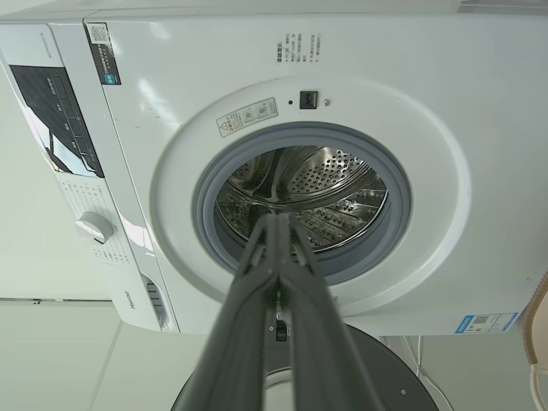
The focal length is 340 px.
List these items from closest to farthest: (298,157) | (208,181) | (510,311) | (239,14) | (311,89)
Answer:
(239,14), (311,89), (208,181), (510,311), (298,157)

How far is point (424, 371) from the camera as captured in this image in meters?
1.224

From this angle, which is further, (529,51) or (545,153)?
(545,153)

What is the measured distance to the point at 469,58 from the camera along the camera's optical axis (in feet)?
1.207

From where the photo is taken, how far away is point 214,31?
350 mm

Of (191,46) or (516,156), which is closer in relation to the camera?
(191,46)

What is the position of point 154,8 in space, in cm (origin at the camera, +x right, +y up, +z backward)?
(-12.9, 21.1, -35.8)

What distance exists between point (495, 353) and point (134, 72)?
0.970m

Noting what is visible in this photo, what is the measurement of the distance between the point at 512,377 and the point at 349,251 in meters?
0.511

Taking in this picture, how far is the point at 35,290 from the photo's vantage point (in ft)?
5.152

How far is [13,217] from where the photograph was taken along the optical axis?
52.32 inches

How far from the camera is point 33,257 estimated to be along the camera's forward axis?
1470 mm

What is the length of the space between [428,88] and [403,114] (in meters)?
0.046

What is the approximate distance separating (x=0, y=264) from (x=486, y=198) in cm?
189.6

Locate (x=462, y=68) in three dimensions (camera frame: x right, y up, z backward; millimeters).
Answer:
(210, 153, -374)

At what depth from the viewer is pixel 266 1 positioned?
1.361ft

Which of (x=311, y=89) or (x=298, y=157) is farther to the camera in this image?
(x=298, y=157)

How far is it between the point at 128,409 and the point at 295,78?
110.2 centimetres

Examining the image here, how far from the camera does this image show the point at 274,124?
44.1 centimetres

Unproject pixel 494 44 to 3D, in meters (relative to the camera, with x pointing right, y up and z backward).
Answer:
(0.238, 0.174, -0.360)

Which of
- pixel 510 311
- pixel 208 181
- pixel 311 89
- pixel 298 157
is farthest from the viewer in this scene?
pixel 298 157

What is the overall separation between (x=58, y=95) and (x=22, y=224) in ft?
4.089

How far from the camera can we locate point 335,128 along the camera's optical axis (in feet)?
1.460
